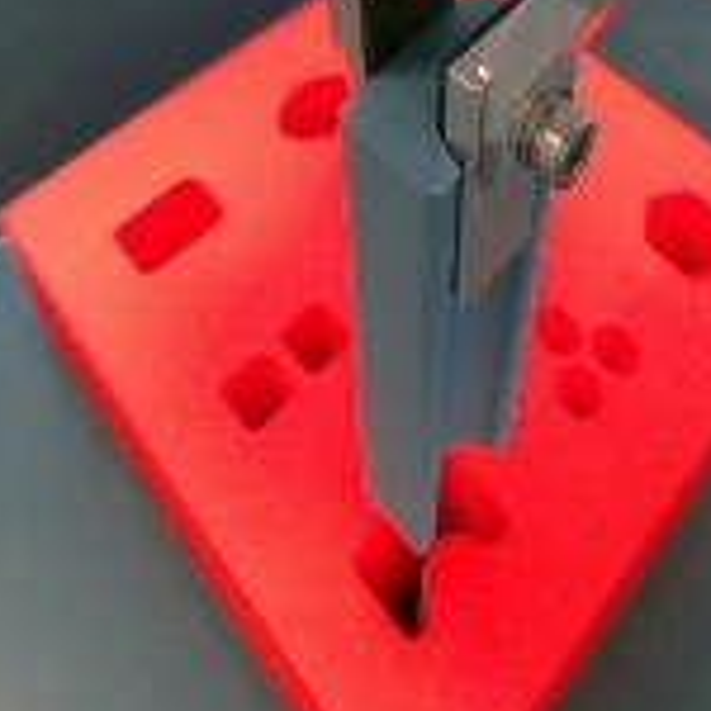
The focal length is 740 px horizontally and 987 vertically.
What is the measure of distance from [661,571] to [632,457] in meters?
0.06

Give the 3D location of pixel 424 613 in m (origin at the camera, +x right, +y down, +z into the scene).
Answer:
(0.020, 0.056, 0.212)

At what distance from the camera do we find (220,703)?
246 mm

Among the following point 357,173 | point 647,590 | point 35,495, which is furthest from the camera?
point 35,495

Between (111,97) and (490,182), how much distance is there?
0.947 ft

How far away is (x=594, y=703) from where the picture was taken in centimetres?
24.2

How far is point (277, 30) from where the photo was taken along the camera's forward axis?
1.100 ft

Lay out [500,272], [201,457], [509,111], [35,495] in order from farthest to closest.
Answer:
[35,495] → [201,457] → [500,272] → [509,111]

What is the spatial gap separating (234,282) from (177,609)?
0.09m

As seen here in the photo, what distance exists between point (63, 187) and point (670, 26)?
0.29 metres

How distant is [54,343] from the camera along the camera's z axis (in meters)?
0.32

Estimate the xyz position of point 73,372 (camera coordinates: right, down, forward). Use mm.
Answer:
(-115, 5, 310)

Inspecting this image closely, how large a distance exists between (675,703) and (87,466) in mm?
222

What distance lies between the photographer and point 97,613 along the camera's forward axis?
262 mm

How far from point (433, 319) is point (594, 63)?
220 millimetres

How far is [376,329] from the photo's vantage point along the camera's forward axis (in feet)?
0.52

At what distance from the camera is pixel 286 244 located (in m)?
0.27

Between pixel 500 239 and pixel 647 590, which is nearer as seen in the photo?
pixel 500 239

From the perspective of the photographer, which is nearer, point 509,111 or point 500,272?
point 509,111

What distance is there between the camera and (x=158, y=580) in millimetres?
267

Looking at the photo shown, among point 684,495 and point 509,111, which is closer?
point 509,111

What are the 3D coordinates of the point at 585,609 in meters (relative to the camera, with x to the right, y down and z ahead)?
(0.065, 0.054, 0.205)

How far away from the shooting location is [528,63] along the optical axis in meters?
0.11
